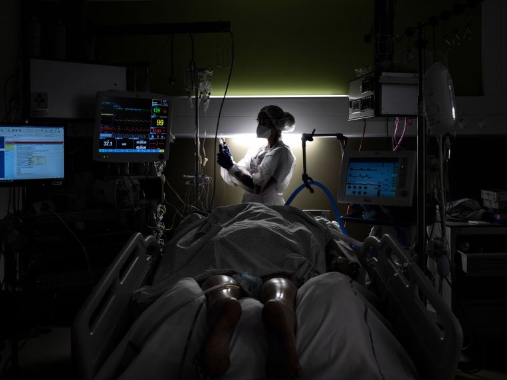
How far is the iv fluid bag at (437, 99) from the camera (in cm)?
211.3
